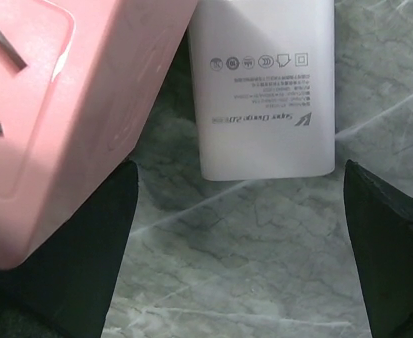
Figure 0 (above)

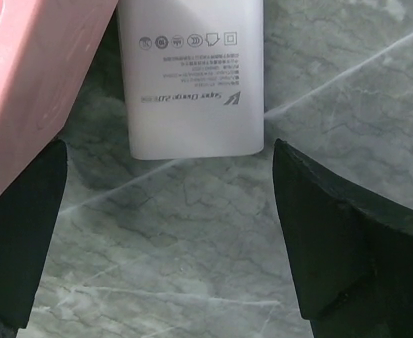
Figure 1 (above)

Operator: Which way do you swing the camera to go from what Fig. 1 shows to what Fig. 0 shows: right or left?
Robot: Left
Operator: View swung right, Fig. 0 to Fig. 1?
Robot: Yes
